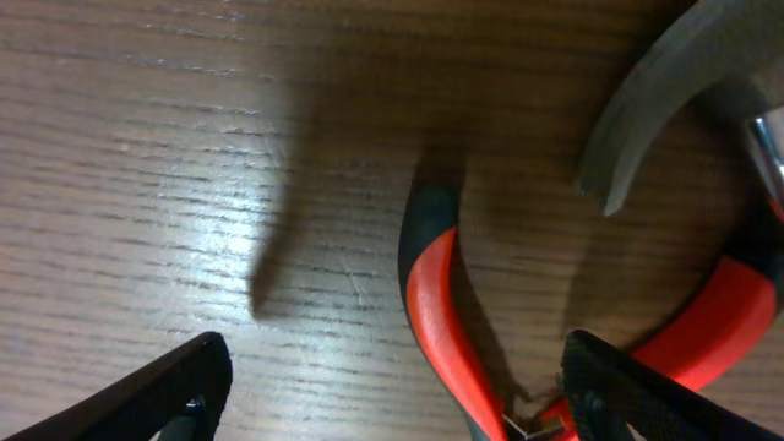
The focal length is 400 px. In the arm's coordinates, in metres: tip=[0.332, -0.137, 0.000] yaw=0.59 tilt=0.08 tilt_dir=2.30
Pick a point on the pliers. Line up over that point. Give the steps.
Pliers: pixel (723, 322)
Spot straight below the gripper: (388, 332)
Offset right in the image ≈ 0.077 m
Offset up in the image ≈ 0.011 m
Image right, in the arm's axes = (cos(yaw), sin(yaw)) = (cos(0.59), sin(0.59)) = (0.831, 0.556)
Image up, in the arm's axes = (-sin(yaw), cos(yaw)) = (-0.556, 0.831)
Move = offset right × image right + offset up × image up = 0.077 × (0.831, 0.556) + 0.011 × (-0.556, 0.831) = (0.058, 0.052) m
Target = tip + move = (0.332, -0.137) + (0.058, 0.052) = (0.390, -0.085) m
Length of the move = √(0.058² + 0.052²) = 0.078 m
Already lined up (within 0.02 m)? 0.078 ≥ 0.02, so no
